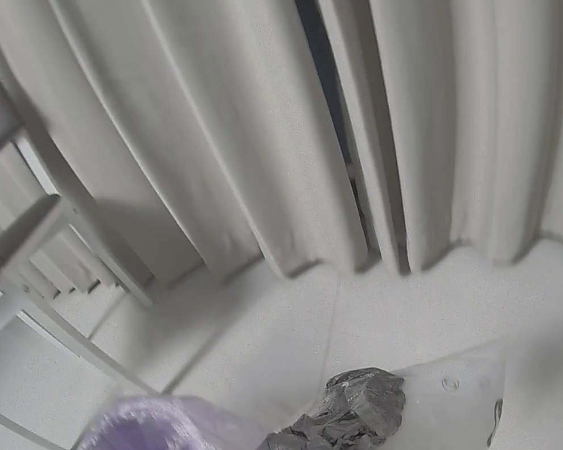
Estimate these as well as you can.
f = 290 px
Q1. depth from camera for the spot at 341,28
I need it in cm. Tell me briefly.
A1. The z-distance from the camera to the spot at 341,28 is 36 centimeters.

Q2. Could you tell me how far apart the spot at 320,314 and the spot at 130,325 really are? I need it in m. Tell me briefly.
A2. The spot at 320,314 and the spot at 130,325 sit about 0.62 meters from each other.

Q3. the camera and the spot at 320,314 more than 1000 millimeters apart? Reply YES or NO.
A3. NO

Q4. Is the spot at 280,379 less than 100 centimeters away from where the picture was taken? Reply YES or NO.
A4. YES

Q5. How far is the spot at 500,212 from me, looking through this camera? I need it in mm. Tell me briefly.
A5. In this image, the depth of the spot at 500,212 is roughly 456 millimeters.

